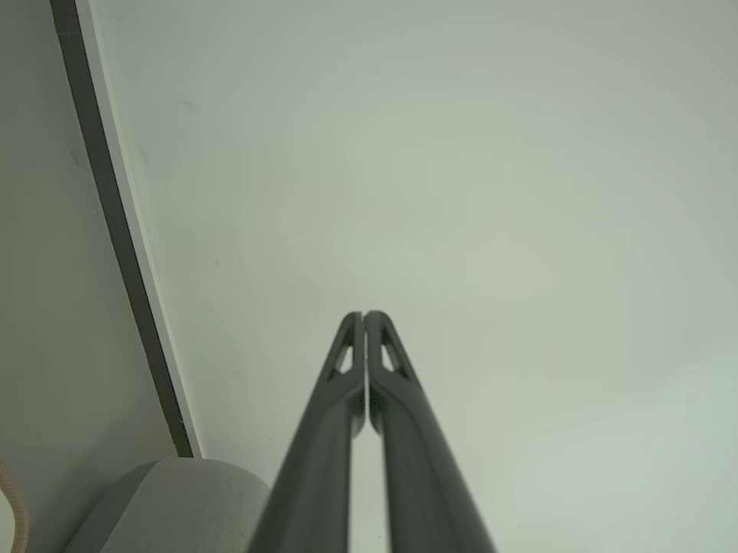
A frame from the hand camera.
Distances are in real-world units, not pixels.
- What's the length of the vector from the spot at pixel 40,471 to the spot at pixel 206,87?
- 26 inches
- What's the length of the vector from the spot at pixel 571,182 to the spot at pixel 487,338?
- 13 inches
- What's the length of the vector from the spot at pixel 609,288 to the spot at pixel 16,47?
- 41 inches
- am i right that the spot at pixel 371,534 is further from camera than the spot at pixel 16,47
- yes
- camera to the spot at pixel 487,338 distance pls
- 30 inches
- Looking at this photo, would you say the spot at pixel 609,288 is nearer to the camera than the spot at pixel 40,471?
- no
